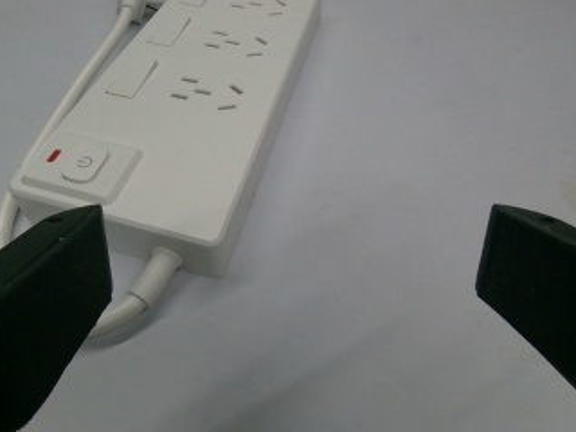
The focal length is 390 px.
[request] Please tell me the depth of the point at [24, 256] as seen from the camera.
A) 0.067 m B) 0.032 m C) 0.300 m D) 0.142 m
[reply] A
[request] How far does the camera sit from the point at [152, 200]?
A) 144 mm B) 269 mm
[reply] A
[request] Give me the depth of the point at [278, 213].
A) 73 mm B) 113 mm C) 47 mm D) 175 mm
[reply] D
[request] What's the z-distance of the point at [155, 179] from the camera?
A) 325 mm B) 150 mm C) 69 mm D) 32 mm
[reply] B
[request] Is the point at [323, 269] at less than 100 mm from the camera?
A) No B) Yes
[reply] A
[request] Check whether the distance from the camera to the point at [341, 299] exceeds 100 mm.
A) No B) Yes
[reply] B
